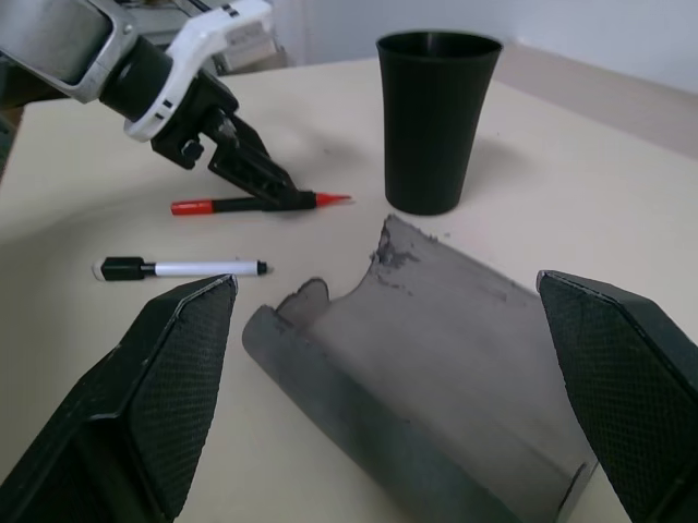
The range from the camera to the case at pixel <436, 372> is 0.217 metres.
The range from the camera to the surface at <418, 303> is 0.253 metres.
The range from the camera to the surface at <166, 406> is 0.065 metres.
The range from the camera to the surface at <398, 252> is 0.290 metres.
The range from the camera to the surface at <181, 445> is 0.070 metres.
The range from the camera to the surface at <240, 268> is 0.280 metres.
